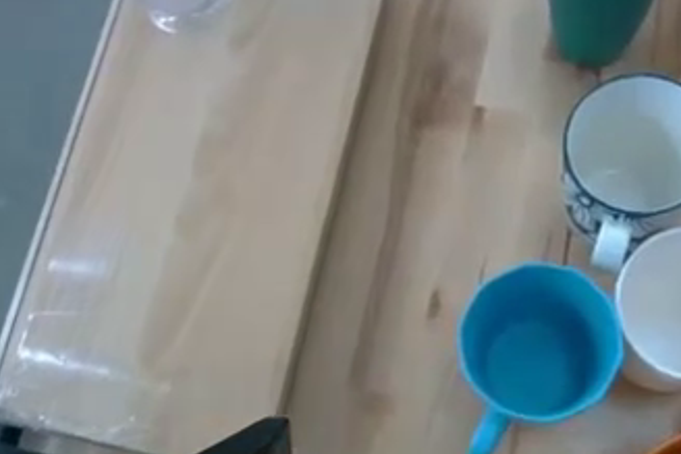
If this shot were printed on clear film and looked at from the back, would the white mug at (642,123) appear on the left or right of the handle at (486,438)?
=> Left.
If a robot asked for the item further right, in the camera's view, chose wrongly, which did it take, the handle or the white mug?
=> The handle.
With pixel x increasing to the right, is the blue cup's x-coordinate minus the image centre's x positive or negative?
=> Positive.
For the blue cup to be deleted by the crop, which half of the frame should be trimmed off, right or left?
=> Right.
